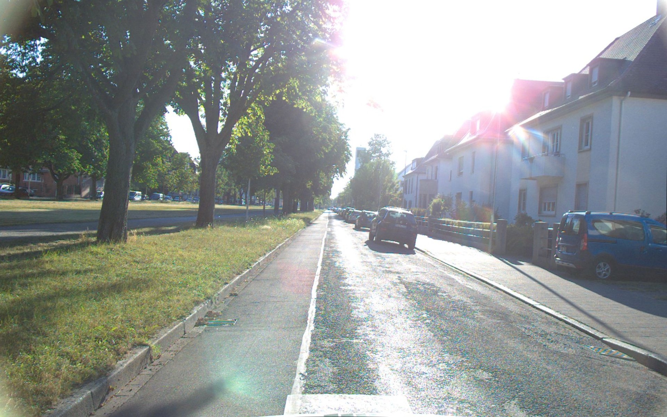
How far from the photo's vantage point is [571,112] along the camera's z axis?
1115 inches

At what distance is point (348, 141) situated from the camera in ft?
239

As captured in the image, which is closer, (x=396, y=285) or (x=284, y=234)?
(x=396, y=285)

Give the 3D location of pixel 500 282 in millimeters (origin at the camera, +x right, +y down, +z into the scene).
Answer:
(4228, 1919, 14654)

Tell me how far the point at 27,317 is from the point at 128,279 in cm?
336

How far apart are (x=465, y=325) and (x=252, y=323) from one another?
120 inches

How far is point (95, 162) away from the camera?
59817 millimetres

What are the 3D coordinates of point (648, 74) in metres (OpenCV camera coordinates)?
(13.75, -5.51, 24.88)

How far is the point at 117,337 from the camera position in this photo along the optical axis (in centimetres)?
578

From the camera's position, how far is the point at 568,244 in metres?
15.8

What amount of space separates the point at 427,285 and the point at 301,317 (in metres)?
4.61

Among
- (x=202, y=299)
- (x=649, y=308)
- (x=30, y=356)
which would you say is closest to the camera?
(x=30, y=356)

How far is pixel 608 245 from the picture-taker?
15200mm

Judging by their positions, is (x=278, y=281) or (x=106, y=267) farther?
(x=278, y=281)

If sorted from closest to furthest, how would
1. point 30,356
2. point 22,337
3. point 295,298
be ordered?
1. point 30,356
2. point 22,337
3. point 295,298

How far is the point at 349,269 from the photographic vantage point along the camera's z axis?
14.7m

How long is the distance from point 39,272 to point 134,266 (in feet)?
6.68

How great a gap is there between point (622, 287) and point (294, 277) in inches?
315

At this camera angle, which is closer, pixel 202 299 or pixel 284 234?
pixel 202 299

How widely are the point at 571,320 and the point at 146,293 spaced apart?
7.09m

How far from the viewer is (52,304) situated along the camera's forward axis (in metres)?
6.92

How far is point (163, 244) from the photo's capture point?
49.9 ft

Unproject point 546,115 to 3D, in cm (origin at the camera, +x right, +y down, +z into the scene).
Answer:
(1125, -463, 3047)
